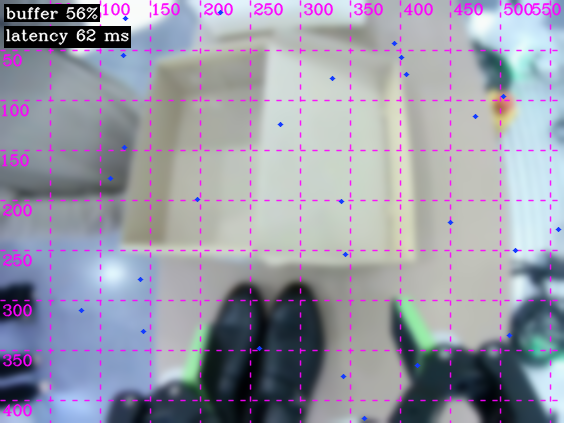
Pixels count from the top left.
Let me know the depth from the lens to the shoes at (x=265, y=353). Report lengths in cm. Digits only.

41.7

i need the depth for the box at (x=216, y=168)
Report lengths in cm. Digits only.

55.3

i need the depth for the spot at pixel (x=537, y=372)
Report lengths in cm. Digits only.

42.4

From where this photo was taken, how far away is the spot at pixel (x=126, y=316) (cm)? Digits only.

156.0

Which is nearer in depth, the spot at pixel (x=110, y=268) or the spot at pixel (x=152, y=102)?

spot at pixel (x=152, y=102)

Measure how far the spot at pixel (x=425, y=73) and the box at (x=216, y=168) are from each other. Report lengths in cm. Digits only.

41.8

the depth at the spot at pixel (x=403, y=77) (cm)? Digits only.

51.2

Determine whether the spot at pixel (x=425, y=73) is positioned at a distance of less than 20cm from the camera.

Nope.

